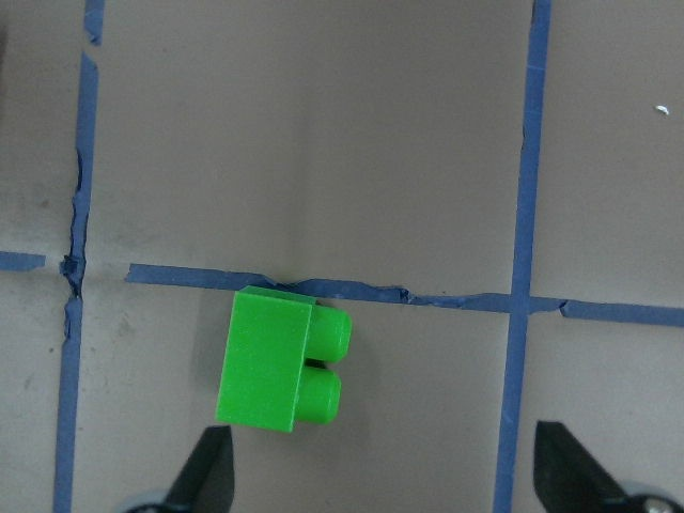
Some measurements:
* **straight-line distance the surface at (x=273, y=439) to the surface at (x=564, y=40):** 27 cm
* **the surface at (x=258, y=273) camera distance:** 27 cm
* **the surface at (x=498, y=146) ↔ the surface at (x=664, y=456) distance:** 19 cm
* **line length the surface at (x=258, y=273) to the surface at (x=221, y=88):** 10 cm
